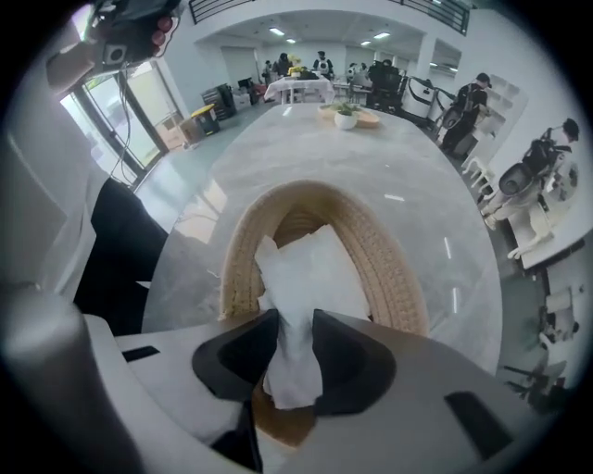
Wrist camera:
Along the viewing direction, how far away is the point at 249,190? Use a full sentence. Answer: The depth of the point at 249,190 is 0.235 metres.
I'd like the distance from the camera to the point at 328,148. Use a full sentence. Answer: The point at 328,148 has a depth from the camera of 0.280 metres.
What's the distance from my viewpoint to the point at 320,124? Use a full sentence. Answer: The range from the camera to the point at 320,124 is 0.345 metres.
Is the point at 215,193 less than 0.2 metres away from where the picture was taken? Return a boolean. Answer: False
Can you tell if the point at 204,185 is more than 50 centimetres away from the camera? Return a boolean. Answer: False
